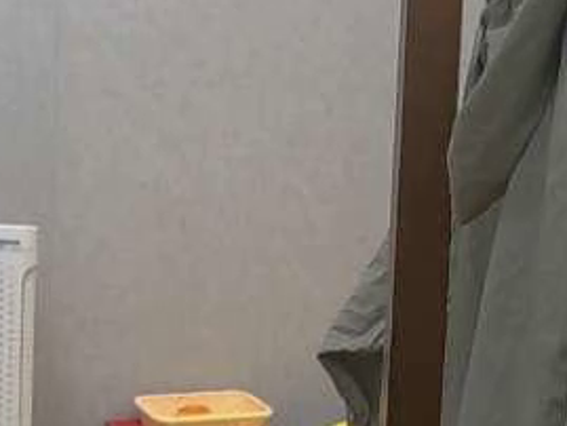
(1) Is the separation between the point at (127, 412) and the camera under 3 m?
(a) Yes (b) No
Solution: a
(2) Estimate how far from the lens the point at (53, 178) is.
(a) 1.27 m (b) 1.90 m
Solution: b
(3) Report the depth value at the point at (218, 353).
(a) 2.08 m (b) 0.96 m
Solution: a
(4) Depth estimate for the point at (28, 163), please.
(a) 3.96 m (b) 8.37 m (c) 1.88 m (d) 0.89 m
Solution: c
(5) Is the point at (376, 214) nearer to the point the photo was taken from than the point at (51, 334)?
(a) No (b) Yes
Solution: a
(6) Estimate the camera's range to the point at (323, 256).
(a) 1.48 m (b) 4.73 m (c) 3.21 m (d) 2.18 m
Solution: d
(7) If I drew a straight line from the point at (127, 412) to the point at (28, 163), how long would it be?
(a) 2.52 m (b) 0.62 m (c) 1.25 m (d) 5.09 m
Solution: b
